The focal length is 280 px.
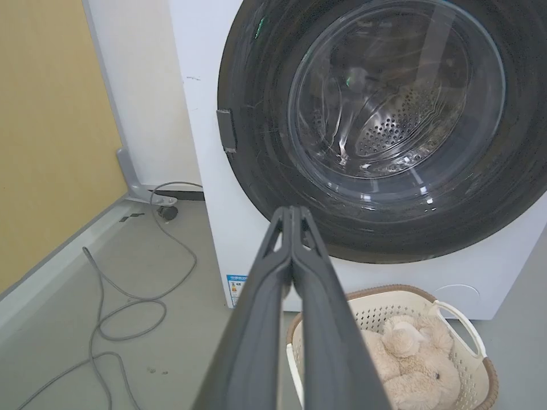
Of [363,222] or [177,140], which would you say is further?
[177,140]

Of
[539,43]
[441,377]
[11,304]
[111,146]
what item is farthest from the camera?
[111,146]

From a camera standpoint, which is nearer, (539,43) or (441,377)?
(539,43)

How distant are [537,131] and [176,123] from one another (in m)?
1.025

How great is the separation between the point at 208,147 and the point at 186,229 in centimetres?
64.3

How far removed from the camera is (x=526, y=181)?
363 millimetres

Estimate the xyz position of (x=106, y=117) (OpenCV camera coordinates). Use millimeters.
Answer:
(-577, -302, 996)

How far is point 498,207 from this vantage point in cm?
39.4

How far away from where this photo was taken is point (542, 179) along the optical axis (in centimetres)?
35.3

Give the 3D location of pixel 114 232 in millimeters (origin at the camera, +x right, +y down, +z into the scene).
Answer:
(-577, 98, 1061)

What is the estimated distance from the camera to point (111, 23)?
0.899m

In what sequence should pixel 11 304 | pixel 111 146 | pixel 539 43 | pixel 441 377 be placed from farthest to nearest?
pixel 111 146 → pixel 11 304 → pixel 441 377 → pixel 539 43

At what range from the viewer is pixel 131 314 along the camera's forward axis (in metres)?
0.739

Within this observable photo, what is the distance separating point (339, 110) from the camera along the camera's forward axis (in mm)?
439

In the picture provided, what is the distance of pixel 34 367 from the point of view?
63.4cm

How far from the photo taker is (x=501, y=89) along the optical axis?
1.130ft

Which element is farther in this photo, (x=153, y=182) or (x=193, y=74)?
(x=153, y=182)

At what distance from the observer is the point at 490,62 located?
13.31 inches

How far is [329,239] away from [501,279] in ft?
1.223

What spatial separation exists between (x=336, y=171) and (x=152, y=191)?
0.911m

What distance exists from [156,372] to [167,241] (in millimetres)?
460

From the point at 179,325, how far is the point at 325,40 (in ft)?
2.226

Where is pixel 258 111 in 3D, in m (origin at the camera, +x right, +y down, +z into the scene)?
(-0.022, -0.132, 0.396)
